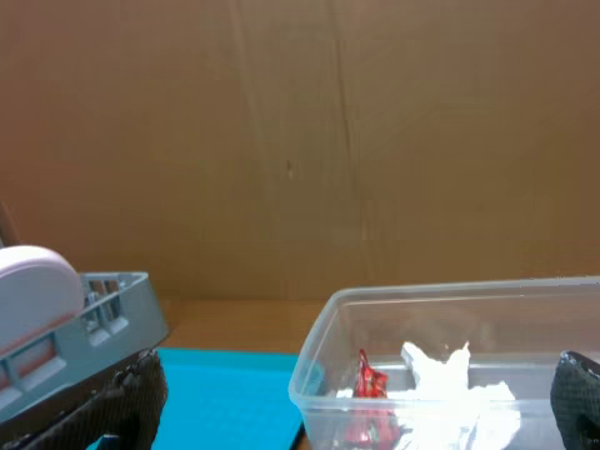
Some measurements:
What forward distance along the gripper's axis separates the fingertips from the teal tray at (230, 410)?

~0.250 m

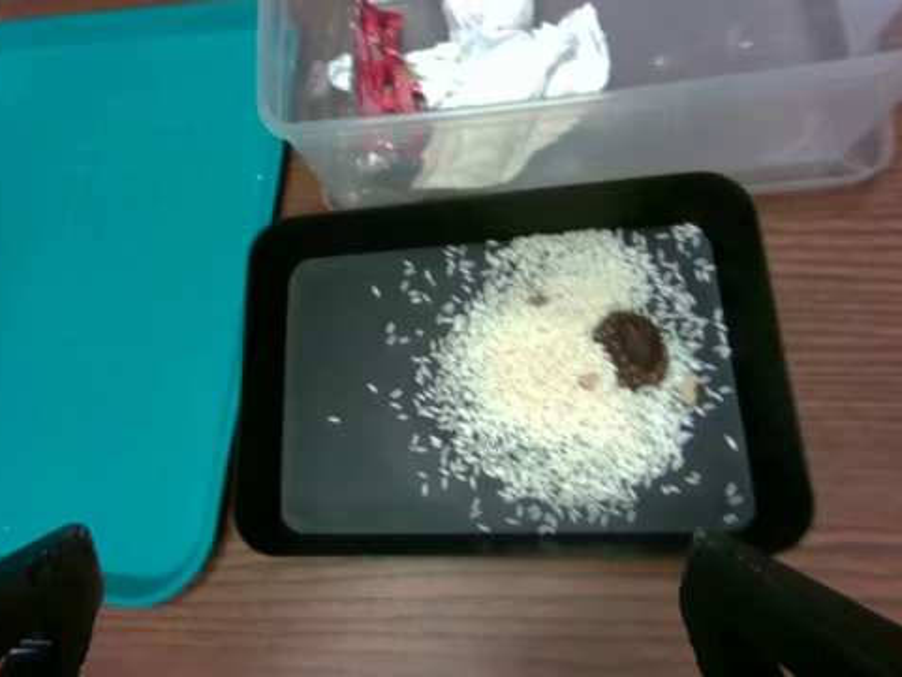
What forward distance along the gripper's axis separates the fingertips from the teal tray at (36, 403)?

~0.270 m

